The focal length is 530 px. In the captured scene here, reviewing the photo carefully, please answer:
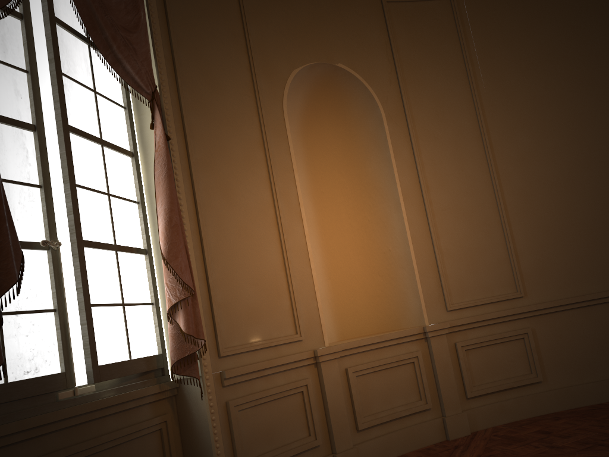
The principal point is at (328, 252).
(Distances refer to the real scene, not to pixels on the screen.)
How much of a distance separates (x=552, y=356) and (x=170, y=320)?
314 cm

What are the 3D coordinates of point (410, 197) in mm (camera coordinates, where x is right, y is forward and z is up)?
(680, 4416, 465)

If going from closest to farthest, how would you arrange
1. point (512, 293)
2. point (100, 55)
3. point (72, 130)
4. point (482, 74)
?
1. point (72, 130)
2. point (100, 55)
3. point (512, 293)
4. point (482, 74)

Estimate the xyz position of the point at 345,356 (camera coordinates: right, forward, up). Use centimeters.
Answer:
(12, 387, -76)

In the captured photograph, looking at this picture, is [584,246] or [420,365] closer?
[420,365]

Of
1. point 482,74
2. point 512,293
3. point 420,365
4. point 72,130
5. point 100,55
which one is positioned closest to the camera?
point 72,130

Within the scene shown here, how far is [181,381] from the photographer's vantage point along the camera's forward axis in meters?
3.17

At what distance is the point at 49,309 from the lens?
101 inches

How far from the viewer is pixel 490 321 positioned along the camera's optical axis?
4.38 m

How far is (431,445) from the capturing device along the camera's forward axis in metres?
4.02

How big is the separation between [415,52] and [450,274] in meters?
1.99

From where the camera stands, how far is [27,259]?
2509 millimetres

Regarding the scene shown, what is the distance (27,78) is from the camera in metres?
2.74

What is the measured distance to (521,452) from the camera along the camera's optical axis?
3442mm

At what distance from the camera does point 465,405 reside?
423 cm

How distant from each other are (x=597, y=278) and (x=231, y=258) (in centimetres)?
311

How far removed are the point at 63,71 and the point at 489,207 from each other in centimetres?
335

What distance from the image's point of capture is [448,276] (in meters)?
4.39

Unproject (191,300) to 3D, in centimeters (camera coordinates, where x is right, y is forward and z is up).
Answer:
(-79, 304, -28)

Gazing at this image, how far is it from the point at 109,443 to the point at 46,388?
1.51ft

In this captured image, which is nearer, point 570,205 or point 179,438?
point 179,438

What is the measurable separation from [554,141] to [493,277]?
134cm
